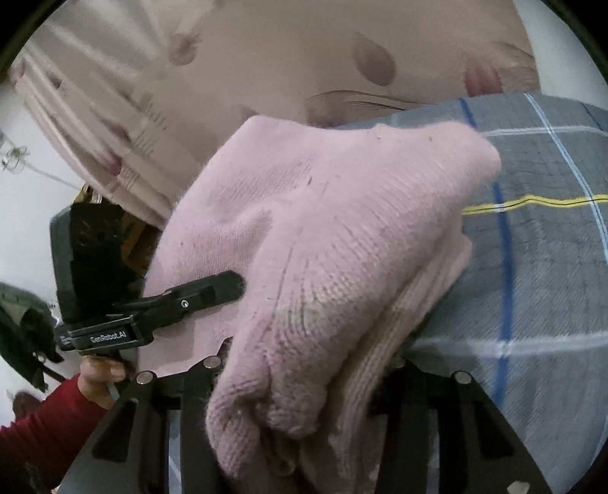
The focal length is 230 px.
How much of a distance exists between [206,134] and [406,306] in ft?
1.902

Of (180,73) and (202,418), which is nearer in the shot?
(202,418)

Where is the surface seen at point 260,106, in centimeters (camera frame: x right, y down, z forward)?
(-8.0, -28.8, 37.7)

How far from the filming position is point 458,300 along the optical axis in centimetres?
12.5

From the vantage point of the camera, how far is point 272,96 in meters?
0.345

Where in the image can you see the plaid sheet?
(551, 247)

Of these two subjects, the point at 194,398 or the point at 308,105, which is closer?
the point at 194,398

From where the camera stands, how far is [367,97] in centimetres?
28.1

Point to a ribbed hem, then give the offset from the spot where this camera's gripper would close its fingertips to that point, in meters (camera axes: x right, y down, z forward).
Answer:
[410,304], offset (0.037, -0.020, -0.053)

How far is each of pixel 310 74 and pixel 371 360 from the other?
1.230 feet

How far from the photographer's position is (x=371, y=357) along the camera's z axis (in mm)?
71

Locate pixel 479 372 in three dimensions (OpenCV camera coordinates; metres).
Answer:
(0.101, 0.066, 0.093)

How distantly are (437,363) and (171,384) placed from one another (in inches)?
5.22

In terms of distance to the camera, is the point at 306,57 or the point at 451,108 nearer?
the point at 451,108

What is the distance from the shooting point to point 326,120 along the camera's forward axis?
354 mm

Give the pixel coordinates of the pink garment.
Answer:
[342,213]

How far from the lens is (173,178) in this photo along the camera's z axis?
689 mm

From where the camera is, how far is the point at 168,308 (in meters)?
0.114

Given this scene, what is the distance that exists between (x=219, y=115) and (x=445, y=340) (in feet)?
1.770

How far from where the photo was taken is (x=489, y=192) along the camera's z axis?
0.148m
